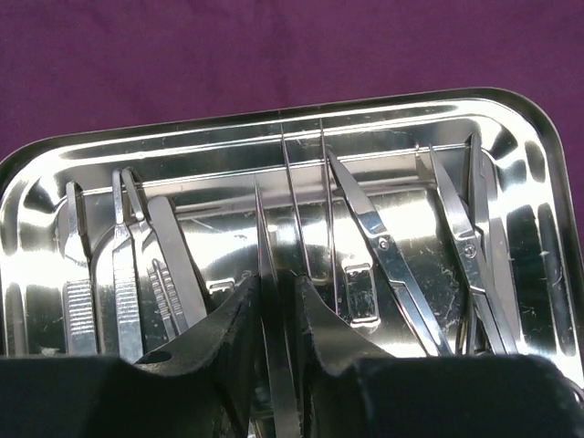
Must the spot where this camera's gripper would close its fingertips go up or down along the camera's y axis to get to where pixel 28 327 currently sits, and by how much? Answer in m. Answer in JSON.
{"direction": "down", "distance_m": 0.020}

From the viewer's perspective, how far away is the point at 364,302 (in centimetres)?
15.2

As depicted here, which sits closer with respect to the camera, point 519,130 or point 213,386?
point 213,386

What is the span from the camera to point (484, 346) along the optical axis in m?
0.148

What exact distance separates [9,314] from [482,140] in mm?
215

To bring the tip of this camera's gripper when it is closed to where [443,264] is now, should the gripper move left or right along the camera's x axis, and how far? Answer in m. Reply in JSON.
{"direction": "right", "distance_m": 0.071}

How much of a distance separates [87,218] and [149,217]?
0.027 m

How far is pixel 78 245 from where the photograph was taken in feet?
0.498

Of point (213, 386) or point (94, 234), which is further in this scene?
point (94, 234)

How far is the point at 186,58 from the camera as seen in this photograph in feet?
0.522

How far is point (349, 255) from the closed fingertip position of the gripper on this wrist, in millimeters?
32

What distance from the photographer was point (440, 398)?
3.1cm

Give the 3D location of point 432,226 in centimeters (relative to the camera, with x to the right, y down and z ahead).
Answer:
(5.9, 0.2, 15.5)

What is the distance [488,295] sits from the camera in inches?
5.85

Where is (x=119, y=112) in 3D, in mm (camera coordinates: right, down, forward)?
(-79, -49, 157)

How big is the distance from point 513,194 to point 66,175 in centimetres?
19.6

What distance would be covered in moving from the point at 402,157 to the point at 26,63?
17.4 centimetres

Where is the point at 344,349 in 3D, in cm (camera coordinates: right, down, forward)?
(1.0, 2.7, 7.4)

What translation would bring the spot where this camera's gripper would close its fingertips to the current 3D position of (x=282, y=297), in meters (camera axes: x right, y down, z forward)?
(0.002, 0.007, 0.000)

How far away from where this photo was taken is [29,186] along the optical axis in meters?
0.150

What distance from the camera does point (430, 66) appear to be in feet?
0.528

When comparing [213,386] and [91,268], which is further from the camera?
[91,268]

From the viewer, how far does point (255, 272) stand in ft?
0.502

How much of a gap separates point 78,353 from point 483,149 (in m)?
0.195

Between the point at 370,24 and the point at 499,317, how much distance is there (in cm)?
14.1
